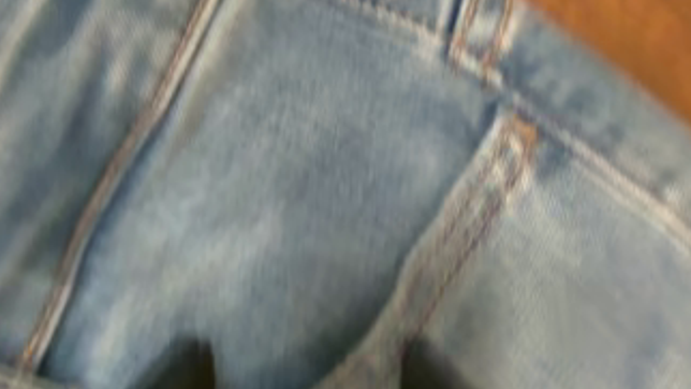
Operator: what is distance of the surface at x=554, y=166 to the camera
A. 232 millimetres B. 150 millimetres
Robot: B. 150 millimetres
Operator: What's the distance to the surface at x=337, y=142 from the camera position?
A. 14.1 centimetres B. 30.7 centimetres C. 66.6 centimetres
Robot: A. 14.1 centimetres
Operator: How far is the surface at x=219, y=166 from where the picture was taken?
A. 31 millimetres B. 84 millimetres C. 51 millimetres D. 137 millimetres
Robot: D. 137 millimetres
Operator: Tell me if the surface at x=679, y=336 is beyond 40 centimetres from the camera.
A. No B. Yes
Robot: A. No
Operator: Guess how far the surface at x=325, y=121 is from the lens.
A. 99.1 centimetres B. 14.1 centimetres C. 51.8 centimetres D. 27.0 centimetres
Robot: B. 14.1 centimetres
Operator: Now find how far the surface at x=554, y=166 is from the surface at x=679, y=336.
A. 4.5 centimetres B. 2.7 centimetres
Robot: A. 4.5 centimetres
